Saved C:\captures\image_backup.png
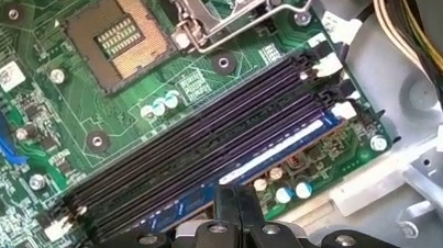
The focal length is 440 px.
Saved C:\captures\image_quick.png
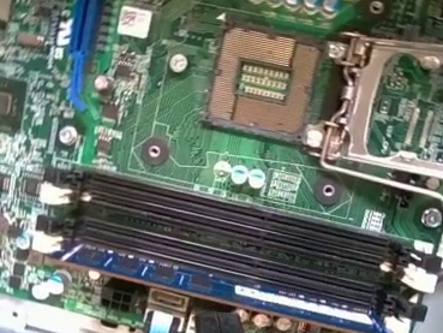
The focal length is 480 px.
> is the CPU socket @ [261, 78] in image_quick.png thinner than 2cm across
No.
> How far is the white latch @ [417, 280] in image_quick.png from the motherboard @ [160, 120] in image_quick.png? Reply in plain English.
Straight line: 12.2cm.
